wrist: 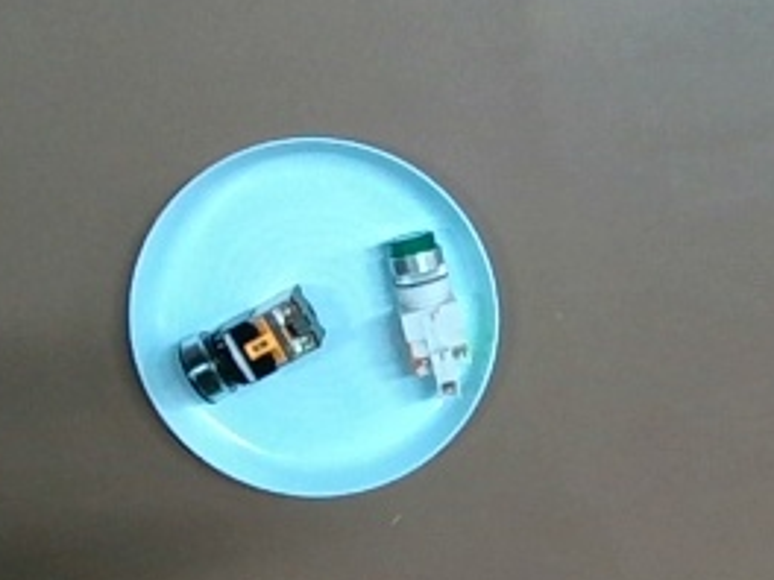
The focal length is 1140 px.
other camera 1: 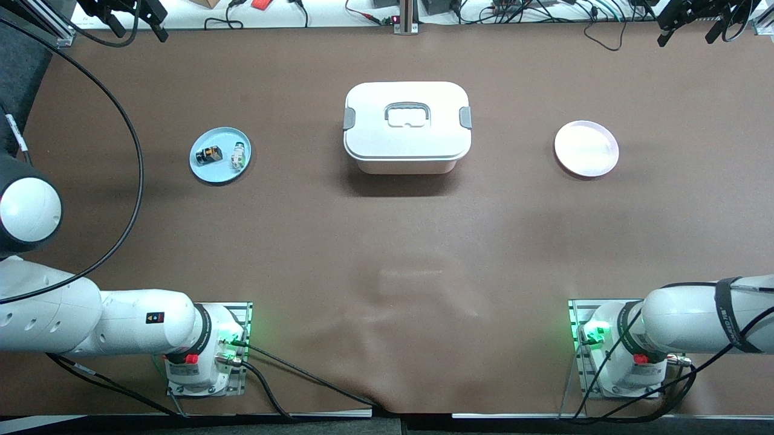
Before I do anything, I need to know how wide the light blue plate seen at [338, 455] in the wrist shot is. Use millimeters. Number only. 188
